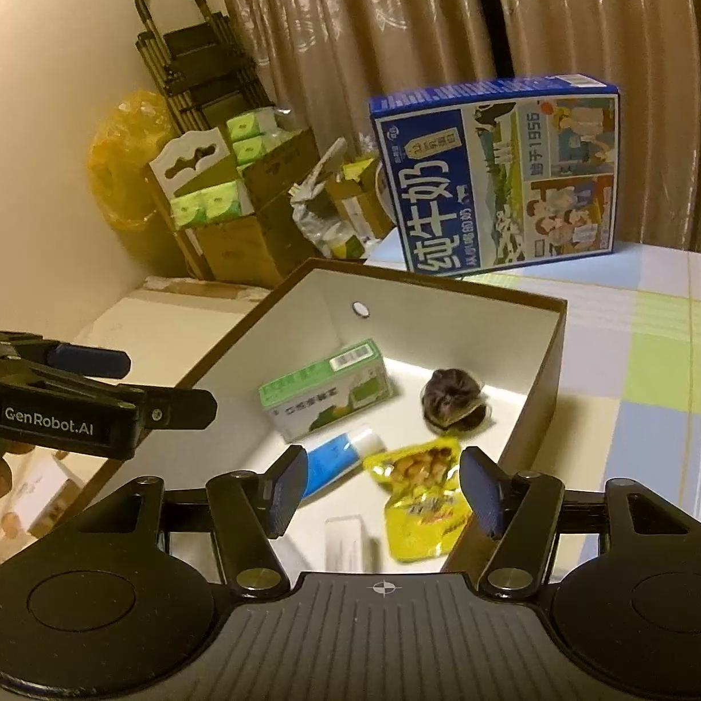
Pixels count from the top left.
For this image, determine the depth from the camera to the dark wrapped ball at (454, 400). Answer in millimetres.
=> 341 mm.
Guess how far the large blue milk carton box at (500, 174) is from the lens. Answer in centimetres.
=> 42.3 cm.
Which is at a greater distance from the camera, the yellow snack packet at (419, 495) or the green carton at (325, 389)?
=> The green carton.
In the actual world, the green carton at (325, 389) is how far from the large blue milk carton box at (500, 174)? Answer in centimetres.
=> 29.0 cm.
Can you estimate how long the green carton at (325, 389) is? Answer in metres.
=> 0.110 m.
